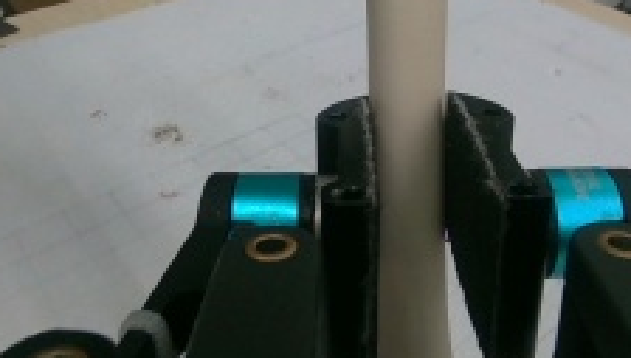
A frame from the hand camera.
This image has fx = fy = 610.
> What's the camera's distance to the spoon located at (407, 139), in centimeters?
9.0 cm
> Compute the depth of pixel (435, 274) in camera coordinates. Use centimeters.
10.1 cm
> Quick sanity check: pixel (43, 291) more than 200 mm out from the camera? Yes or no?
Yes
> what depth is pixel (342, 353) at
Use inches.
3.2 in
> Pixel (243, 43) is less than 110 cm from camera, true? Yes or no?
Yes
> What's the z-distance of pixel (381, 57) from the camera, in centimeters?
9.0 cm
